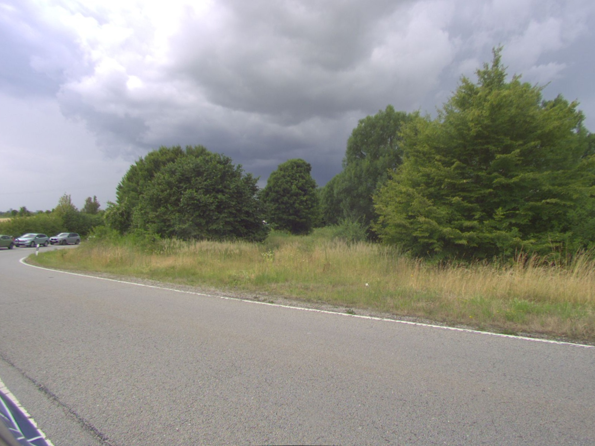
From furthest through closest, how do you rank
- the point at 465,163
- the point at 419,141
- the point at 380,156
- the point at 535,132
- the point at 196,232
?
the point at 380,156, the point at 196,232, the point at 419,141, the point at 465,163, the point at 535,132

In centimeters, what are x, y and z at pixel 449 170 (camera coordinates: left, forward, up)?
(-476, 1158, 160)

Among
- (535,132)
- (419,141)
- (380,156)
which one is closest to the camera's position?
(535,132)

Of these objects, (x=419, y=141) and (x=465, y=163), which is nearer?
(x=465, y=163)

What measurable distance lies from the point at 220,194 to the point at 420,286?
17.5 meters

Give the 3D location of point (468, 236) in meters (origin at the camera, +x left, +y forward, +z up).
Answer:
(-4.98, 10.83, -0.39)

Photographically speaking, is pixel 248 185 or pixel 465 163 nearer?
pixel 465 163

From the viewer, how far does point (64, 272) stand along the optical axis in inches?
589

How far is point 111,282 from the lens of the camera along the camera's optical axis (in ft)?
36.3

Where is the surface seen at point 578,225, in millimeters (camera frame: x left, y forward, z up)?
(-8213, 10841, -63)

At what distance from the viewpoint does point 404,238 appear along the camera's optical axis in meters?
12.8

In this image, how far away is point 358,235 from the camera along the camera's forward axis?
19246 mm

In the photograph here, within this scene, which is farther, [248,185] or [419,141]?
[248,185]

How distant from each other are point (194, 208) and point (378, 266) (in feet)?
45.3

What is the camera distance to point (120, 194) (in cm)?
3371

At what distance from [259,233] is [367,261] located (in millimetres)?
13336

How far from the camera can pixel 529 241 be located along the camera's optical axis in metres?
9.98

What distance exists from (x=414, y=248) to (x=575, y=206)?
4779 millimetres

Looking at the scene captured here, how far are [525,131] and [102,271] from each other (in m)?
15.7

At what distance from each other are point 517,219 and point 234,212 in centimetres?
1628

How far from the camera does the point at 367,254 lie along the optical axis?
12936 millimetres

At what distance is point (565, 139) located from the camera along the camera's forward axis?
38.3 feet

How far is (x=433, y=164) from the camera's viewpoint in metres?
12.7
